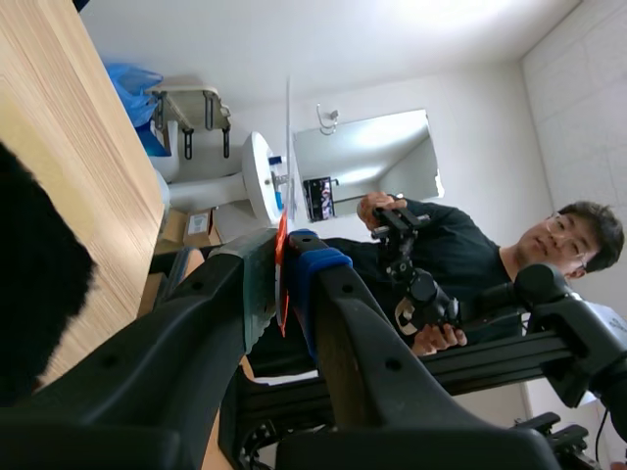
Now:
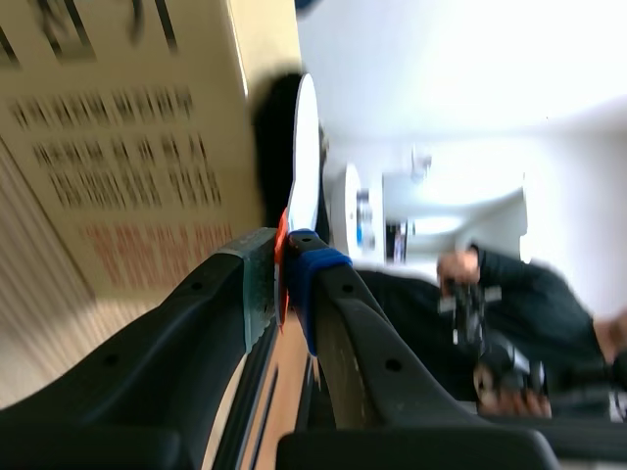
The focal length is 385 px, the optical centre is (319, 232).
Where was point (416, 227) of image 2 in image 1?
[339, 181]
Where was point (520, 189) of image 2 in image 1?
[425, 127]
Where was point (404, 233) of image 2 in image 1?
[329, 191]
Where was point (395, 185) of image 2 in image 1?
[306, 141]
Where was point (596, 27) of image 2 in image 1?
out of view
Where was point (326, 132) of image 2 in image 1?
[222, 99]
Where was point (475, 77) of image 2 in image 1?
[364, 20]
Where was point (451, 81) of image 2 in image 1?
[340, 27]
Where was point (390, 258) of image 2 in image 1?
[318, 215]
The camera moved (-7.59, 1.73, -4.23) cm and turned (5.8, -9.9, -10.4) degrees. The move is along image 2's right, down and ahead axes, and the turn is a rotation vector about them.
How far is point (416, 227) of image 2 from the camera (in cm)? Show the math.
In image 1: (339, 181)
Lens distortion: small
Without the rotation = (339, 181) rotated by (-5.8, 9.9, 10.4) degrees = (412, 230)
Parallax in x = 412 - 416 = -4 px, too small to triangulate
Estimated depth ≈ 300.6 cm
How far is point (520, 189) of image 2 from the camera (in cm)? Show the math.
In image 1: (425, 127)
Lens distortion: small
Without the rotation = (425, 127) rotated by (-5.8, 9.9, 10.4) degrees = (513, 190)
Parallax in x = 513 - 520 = -7 px, too small to triangulate
Estimated depth ≈ 239.9 cm
